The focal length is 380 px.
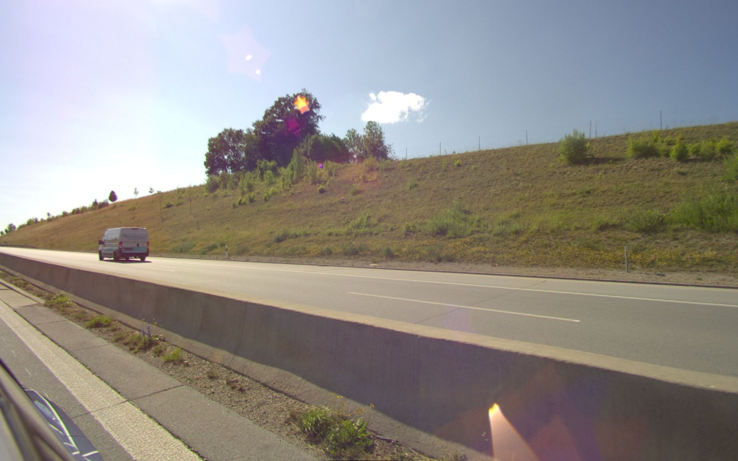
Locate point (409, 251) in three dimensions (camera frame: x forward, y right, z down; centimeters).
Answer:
(2231, 271, 124)

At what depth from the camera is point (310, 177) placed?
54703 mm

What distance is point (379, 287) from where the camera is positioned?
11.9m

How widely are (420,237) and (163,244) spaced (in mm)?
17661

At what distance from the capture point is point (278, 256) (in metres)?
29.1

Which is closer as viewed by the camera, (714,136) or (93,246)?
(714,136)

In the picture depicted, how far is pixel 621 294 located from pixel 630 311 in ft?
7.75

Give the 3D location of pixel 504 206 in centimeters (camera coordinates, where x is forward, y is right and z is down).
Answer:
(2408, 887, -141)

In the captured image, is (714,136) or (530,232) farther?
(714,136)

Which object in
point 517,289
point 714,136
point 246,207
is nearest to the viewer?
point 517,289

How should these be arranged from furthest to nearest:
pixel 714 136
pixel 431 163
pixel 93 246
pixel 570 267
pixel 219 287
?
1. pixel 93 246
2. pixel 431 163
3. pixel 714 136
4. pixel 570 267
5. pixel 219 287

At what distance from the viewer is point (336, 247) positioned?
1065 inches

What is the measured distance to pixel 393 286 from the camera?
12.1 meters

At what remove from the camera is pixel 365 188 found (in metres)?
40.8

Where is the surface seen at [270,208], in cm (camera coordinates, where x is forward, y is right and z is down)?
(4749, -1148, -247)

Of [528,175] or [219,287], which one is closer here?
[219,287]

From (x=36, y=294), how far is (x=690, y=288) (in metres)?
18.4

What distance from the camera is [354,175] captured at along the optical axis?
164 ft

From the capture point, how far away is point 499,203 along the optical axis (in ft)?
81.2

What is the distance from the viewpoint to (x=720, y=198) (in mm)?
16404

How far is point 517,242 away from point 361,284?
1025 centimetres

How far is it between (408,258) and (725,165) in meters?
17.0

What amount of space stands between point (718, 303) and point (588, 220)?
1103cm
